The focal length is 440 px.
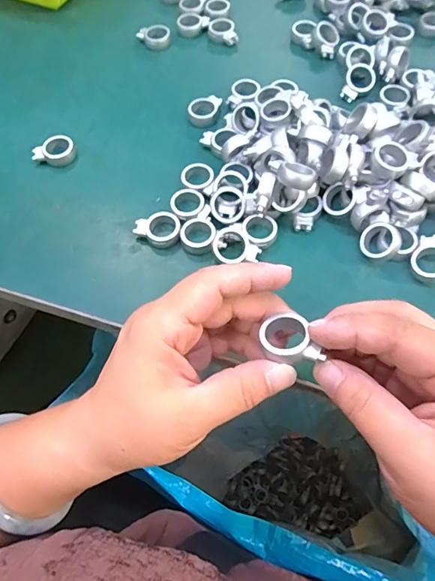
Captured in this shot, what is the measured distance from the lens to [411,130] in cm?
31.8

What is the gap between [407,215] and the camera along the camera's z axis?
0.992ft

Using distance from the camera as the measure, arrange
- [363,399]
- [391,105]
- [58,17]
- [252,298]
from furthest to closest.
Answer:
1. [58,17]
2. [391,105]
3. [252,298]
4. [363,399]

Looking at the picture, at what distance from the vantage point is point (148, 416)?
0.646ft

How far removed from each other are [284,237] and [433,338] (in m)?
0.156

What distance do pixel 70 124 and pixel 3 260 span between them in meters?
0.141

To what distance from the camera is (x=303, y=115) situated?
323 millimetres

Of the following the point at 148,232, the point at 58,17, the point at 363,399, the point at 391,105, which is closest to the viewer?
the point at 363,399

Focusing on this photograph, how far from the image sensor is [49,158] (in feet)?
1.167

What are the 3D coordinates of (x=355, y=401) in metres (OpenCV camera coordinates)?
(0.061, 0.049, 0.192)

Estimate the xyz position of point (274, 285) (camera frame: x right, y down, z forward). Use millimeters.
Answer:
(28, -2, 212)

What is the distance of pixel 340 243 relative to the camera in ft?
1.029

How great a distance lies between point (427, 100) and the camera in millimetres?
350

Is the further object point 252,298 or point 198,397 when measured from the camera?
point 252,298

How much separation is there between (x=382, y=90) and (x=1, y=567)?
416 millimetres

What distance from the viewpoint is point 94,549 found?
8.01 inches

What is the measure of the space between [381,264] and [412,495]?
0.166m

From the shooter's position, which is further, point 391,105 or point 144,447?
point 391,105

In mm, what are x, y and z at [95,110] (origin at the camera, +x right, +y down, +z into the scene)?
(-110, -162, 393)

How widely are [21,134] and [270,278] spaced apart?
0.290 meters

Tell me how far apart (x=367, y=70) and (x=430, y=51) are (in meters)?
0.095

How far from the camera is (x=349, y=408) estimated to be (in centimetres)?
19.4

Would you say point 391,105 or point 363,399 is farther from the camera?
point 391,105
